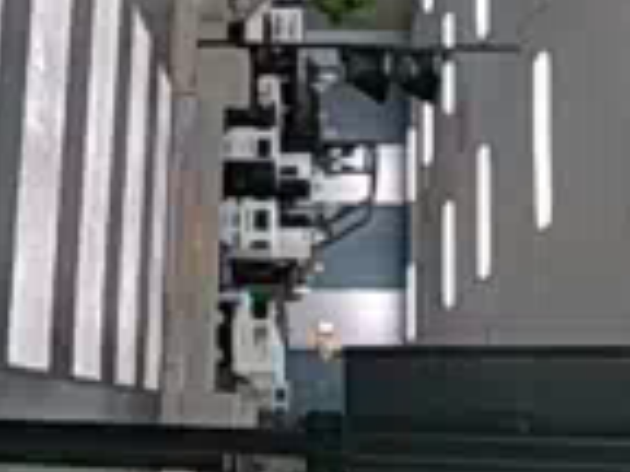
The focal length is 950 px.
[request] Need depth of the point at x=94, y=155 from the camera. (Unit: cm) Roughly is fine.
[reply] 464 centimeters
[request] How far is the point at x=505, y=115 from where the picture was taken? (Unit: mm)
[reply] 7835 millimeters
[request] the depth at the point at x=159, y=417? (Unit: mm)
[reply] 6768 millimeters
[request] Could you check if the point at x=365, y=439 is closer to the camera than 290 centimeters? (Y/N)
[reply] Y
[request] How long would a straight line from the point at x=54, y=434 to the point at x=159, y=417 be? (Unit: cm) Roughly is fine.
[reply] 521 centimeters
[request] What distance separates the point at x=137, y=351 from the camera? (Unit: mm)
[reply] 5887 millimeters
